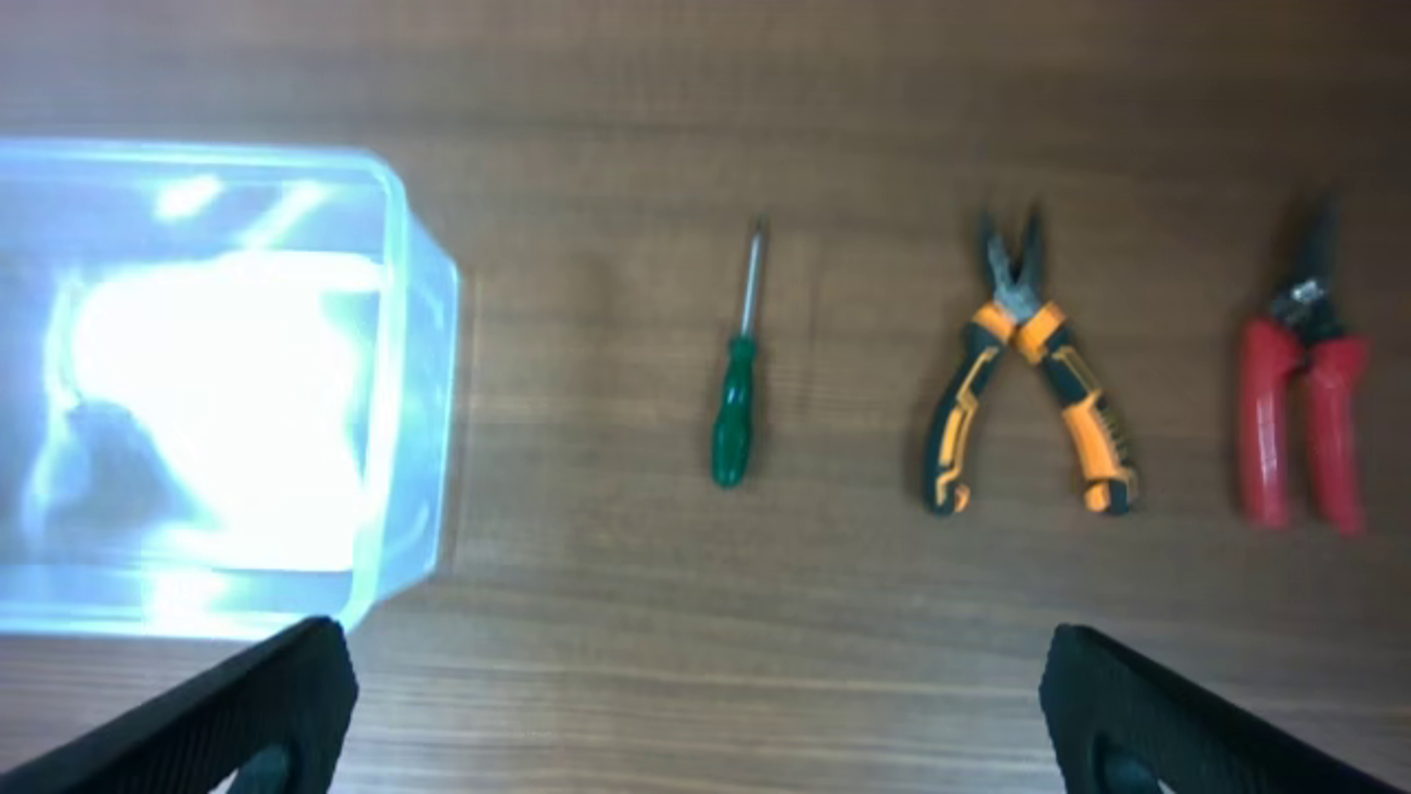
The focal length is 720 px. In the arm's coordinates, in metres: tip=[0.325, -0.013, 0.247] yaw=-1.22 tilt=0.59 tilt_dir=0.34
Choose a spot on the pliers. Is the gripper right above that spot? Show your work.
Pliers: at (1301, 342)
Going straight down, the gripper lands at: (698, 549)
Offset right in the image ≈ 0.290 m
Offset up in the image ≈ 0.100 m
Image right, in the arm's axes = (cos(yaw), sin(yaw)) = (cos(-1.22), sin(-1.22)) = (0.344, -0.939)
Image up, in the arm's axes = (-sin(yaw), cos(yaw)) = (0.939, 0.344)
Move = offset right × image right + offset up × image up = 0.290 × (0.344, -0.939) + 0.100 × (0.939, 0.344) = (0.194, -0.238) m
Goal = tip + move = (0.325, -0.013) + (0.194, -0.238) = (0.519, -0.251) m
Distance to move = √(0.194² + (-0.238)²) = 0.307 m
Lined up (within 0.02 m)? 0.307 ≥ 0.02, so no
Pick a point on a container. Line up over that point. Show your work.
Container: at (228, 274)
Going straight down, the gripper lands at: (698, 549)
Offset right in the image ≈ -0.249 m
Offset up in the image ≈ 0.138 m
Image right, in the arm's axes = (cos(yaw), sin(yaw)) = (cos(-1.22), sin(-1.22)) = (0.344, -0.939)
Image up, in the arm's axes = (-sin(yaw), cos(yaw)) = (0.939, 0.344)
Move = offset right × image right + offset up × image up = -0.249 × (0.344, -0.939) + 0.138 × (0.939, 0.344) = (0.044, 0.281) m
Goal = tip + move = (0.325, -0.013) + (0.044, 0.281) = (0.369, 0.268) m
Distance to move = √(0.044² + 0.281²) = 0.284 m
Lined up to begin with (within 0.02 m)? 0.284 ≥ 0.02, so no
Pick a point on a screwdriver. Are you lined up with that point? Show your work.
Screwdriver: at (737, 393)
Going straight down, the gripper lands at: (698, 549)
Offset right in the image ≈ 0.018 m
Offset up in the image ≈ 0.074 m
Image right, in the arm's axes = (cos(yaw), sin(yaw)) = (cos(-1.22), sin(-1.22)) = (0.344, -0.939)
Image up, in the arm's axes = (-sin(yaw), cos(yaw)) = (0.939, 0.344)
Move = offset right × image right + offset up × image up = 0.018 × (0.344, -0.939) + 0.074 × (0.939, 0.344) = (0.076, 0.009) m
Goal = tip + move = (0.325, -0.013) + (0.076, 0.009) = (0.401, -0.004) m
Distance to move = √(0.076² + 0.009²) = 0.077 m
Lined up (within 0.02 m)? 0.077 ≥ 0.02, so no
